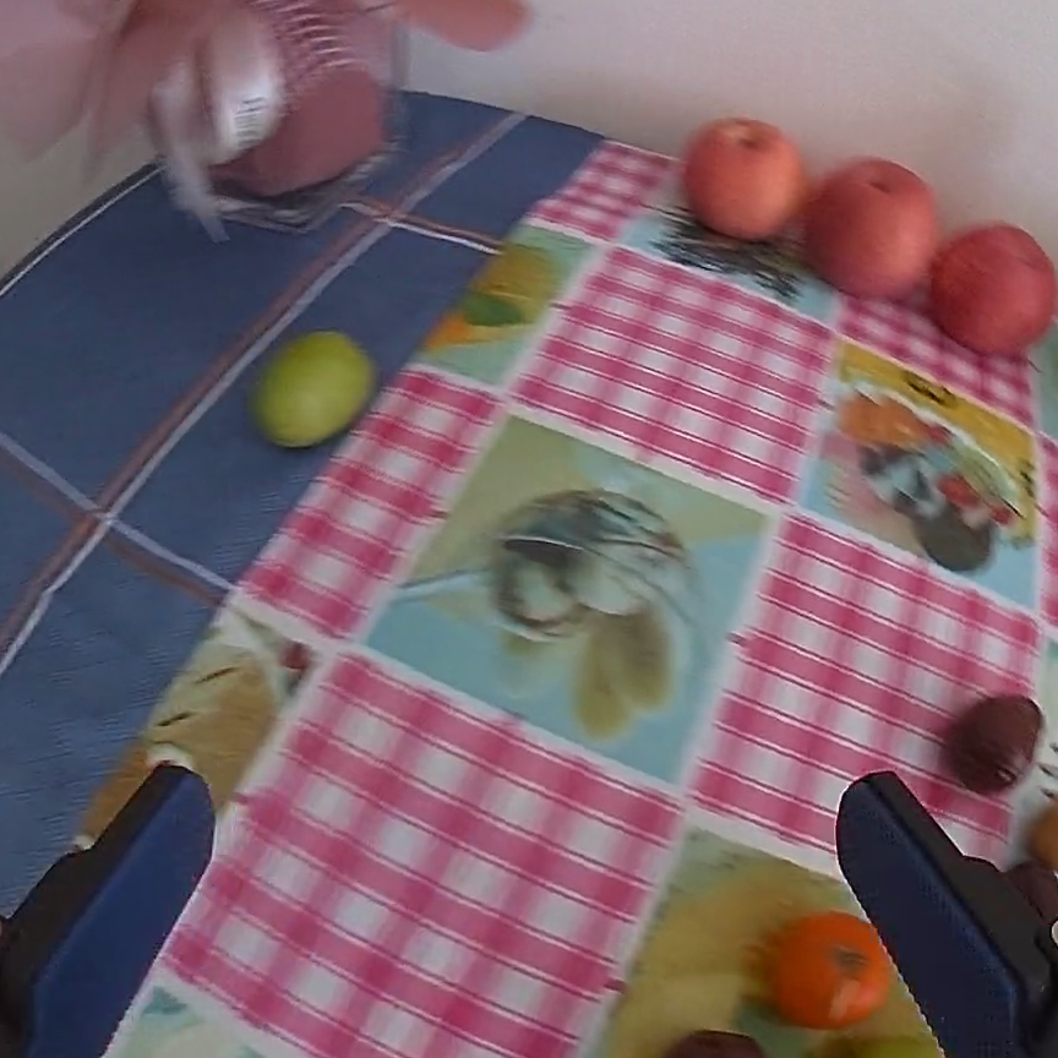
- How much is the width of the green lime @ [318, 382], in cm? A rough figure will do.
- approximately 5 centimetres
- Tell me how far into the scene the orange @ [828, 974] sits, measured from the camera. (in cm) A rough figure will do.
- approximately 17 centimetres
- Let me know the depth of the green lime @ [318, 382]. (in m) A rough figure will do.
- approximately 0.27 metres
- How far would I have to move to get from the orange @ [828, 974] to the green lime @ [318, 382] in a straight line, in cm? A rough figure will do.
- approximately 26 centimetres
